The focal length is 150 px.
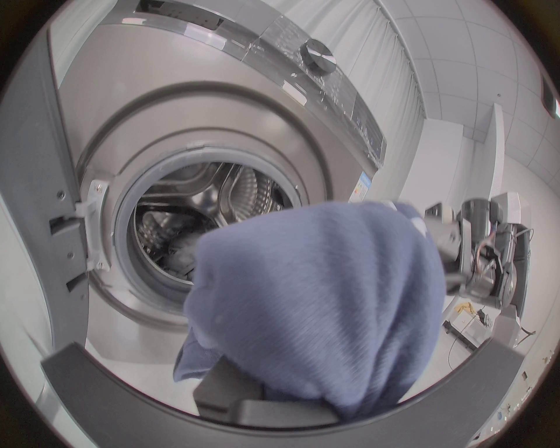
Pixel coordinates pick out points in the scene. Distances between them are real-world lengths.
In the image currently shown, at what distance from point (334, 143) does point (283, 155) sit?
9.7 centimetres

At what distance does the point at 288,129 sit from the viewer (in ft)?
0.62

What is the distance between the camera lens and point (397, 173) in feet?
5.30

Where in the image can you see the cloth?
(321, 292)

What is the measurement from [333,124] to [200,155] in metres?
0.20

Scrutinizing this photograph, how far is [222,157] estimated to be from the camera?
0.16 m

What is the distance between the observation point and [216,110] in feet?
0.46

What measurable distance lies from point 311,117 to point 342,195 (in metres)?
0.17

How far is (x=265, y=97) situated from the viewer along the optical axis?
0.15m

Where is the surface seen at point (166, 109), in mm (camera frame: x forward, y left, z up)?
(112, 119, 121)

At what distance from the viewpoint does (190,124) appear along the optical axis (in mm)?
133

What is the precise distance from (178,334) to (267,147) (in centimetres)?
41.6

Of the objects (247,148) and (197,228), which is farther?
(197,228)

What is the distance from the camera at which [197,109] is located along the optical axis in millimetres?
129

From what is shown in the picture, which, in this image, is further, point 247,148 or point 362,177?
point 362,177

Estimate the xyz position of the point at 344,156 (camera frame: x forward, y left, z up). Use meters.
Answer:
(0.254, -0.120, 0.125)

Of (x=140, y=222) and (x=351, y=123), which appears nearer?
(x=351, y=123)

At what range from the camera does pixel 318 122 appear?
196mm
